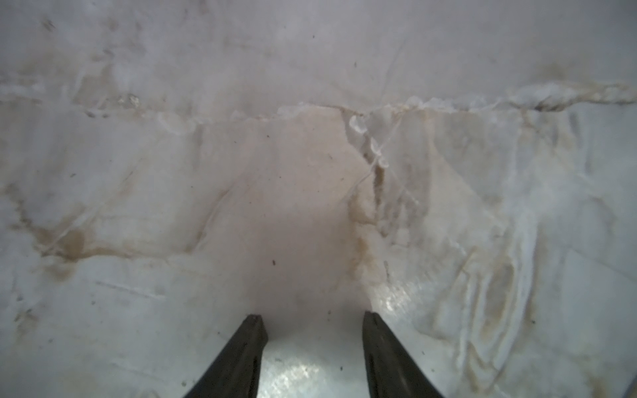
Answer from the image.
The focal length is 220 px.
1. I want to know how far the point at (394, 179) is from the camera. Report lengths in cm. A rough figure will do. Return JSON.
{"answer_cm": 10}
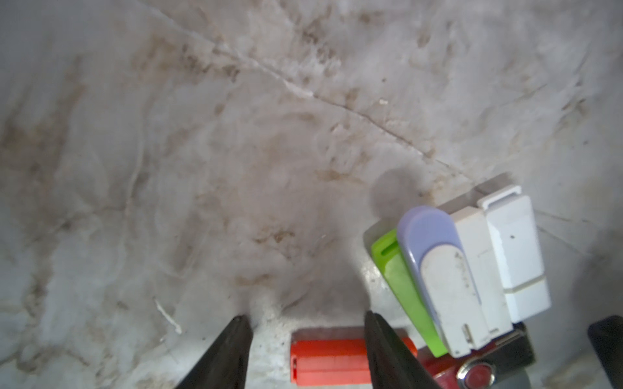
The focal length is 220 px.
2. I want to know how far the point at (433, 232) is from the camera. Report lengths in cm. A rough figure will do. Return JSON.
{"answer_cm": 7}
